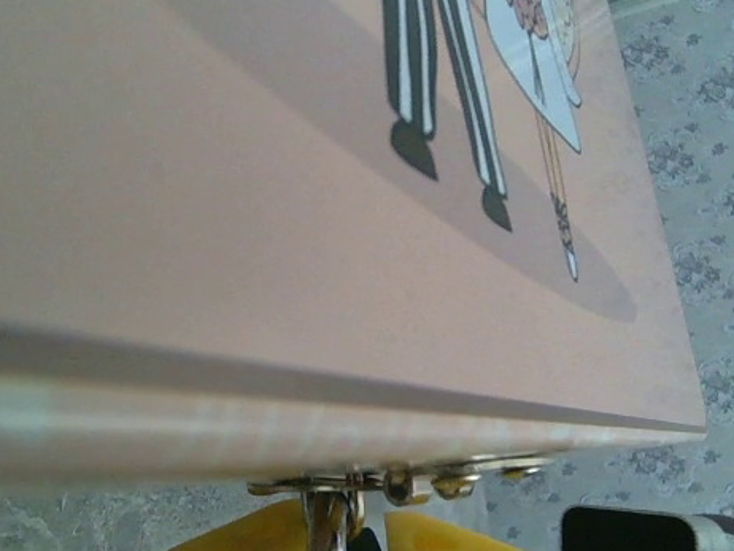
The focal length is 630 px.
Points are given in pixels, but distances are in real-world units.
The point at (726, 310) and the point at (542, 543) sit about twenty-nine centimetres from each other.
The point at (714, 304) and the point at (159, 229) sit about sixty-six centimetres from each other.
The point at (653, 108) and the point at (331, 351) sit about sixty-nine centimetres from each other.
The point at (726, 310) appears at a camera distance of sixty centimetres.
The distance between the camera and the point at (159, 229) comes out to four centimetres.
